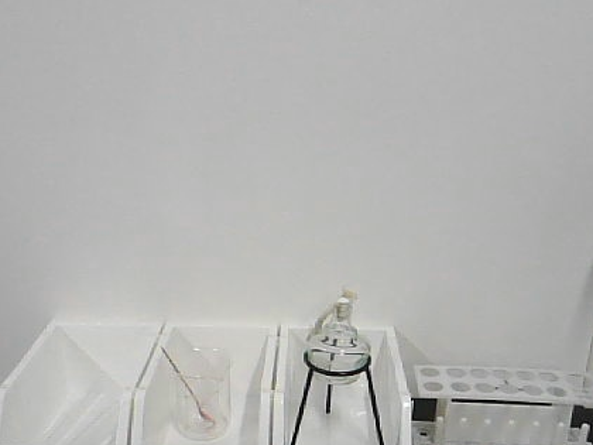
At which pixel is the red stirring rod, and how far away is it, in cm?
(208, 417), 92.2 cm
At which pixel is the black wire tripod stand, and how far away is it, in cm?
(366, 370), 95.9 cm
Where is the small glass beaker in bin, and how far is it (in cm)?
(205, 375), 96.4 cm
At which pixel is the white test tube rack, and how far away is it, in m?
(499, 423), 0.867 m
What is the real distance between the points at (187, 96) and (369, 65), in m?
0.219
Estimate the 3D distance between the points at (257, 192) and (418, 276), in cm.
23.5
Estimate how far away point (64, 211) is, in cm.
89.7
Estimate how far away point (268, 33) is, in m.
0.799
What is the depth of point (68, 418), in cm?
94.0
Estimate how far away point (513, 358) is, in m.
0.961
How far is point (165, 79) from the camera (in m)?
0.825
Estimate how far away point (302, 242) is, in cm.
90.0
